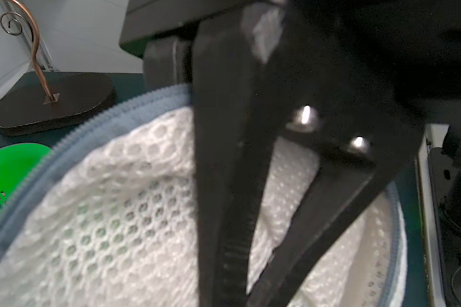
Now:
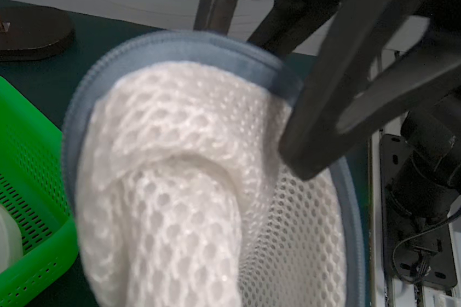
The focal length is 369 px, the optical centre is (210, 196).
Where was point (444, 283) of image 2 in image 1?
out of view
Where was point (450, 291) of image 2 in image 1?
out of view
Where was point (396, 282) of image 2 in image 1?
out of view
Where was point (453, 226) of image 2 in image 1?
out of view
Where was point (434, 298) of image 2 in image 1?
out of view
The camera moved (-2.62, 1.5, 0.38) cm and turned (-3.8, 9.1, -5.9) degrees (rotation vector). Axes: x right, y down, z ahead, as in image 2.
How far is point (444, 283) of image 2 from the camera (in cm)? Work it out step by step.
Match in image 1: out of view, so can't triangulate
Estimated depth ≈ 37.4 cm
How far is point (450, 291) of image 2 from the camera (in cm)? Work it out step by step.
Match in image 1: out of view, so can't triangulate
Estimated depth ≈ 38.2 cm
